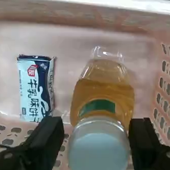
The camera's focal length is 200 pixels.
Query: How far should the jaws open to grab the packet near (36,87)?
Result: 1.7 inches
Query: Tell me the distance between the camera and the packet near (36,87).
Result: 10.1 inches
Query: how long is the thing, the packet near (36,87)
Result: 3.5 inches
